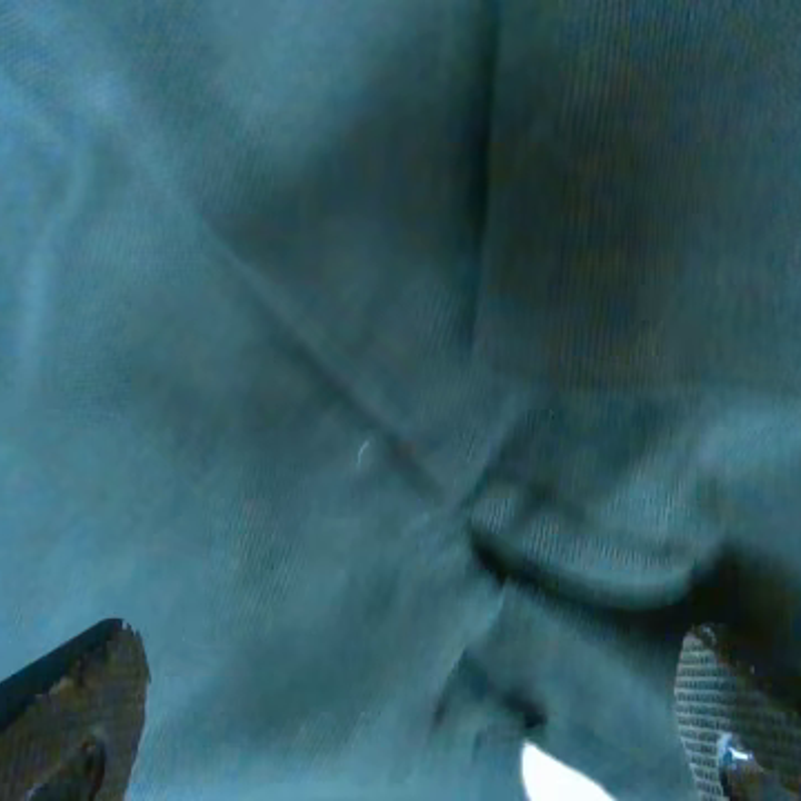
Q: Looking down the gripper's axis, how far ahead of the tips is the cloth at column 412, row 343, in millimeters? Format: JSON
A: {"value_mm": 47}
